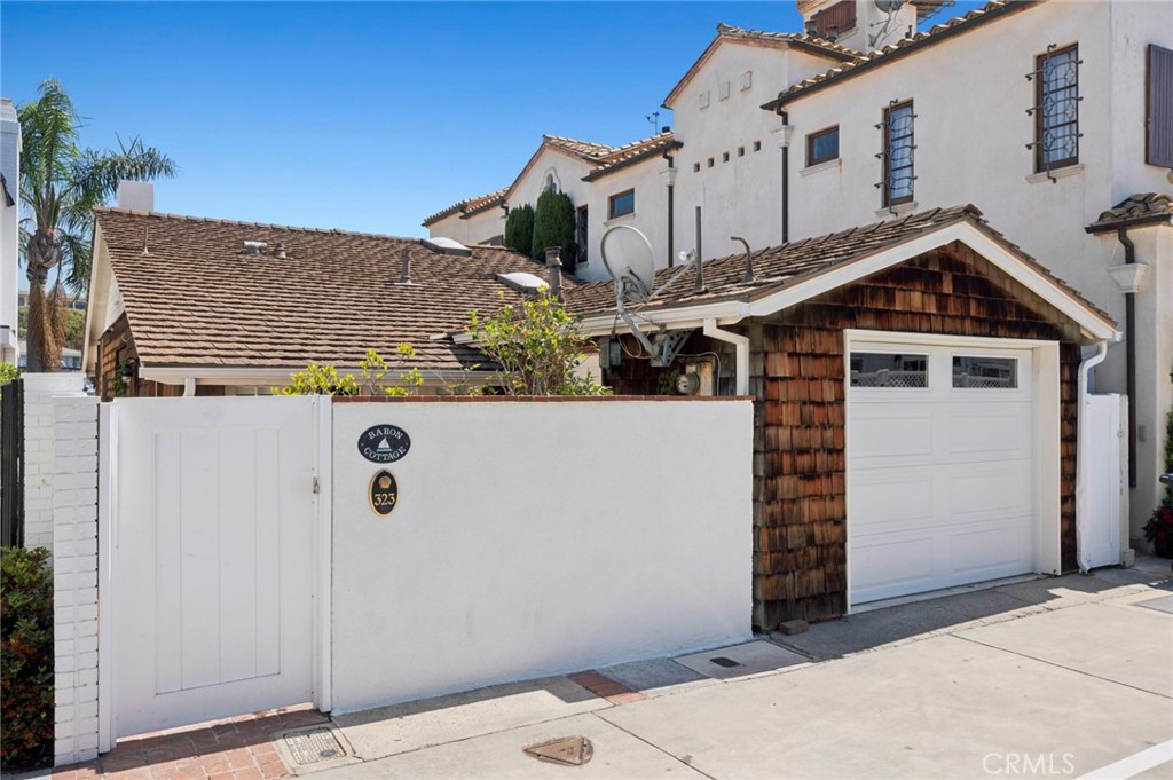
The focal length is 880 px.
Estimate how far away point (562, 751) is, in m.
4.083
